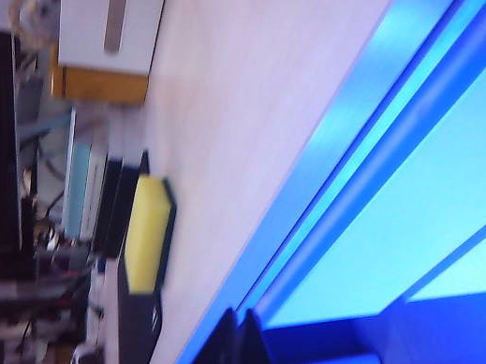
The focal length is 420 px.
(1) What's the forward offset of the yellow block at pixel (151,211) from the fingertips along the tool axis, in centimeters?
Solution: Still 26cm.
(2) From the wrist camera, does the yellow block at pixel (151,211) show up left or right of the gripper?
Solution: Left, I think.
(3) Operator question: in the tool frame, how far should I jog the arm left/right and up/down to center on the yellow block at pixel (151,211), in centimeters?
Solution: Go 12cm left and 19cm down.
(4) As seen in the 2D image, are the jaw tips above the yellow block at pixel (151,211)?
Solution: No.
